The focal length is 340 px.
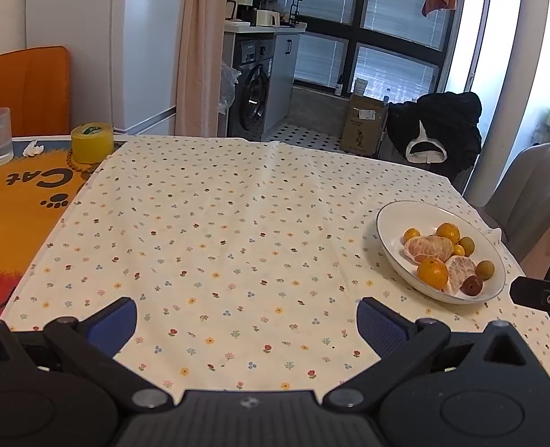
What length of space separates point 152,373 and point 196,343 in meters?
0.050

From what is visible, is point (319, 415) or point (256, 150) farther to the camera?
point (256, 150)

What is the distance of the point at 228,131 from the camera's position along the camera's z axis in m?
1.843

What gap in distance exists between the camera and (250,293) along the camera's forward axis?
0.347 metres

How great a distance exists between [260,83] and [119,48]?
1.291 meters

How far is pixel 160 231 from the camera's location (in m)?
0.404

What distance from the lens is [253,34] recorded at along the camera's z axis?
1701mm

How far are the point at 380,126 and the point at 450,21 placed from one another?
1.162m

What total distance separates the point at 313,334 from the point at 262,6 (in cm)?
292.7

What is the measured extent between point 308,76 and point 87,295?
9.677 ft

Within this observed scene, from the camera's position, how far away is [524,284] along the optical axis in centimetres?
18.0

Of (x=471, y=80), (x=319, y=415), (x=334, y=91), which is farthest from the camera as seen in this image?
(x=334, y=91)

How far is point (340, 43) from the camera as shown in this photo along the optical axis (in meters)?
2.593

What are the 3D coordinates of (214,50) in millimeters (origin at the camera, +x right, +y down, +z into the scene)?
(-241, -724, 1254)

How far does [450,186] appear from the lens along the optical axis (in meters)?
0.685

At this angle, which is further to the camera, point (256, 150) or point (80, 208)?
point (256, 150)

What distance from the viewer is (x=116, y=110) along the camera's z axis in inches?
38.07

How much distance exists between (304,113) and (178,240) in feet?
9.011

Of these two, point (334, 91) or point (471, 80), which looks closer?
point (471, 80)

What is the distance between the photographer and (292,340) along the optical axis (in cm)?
30.6

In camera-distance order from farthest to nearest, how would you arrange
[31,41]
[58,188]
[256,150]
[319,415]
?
[31,41] > [256,150] > [58,188] > [319,415]

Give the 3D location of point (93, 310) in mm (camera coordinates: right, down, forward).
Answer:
(-178, 87, 288)

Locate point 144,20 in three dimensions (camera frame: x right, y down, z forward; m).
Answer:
(-0.412, -0.661, 0.883)
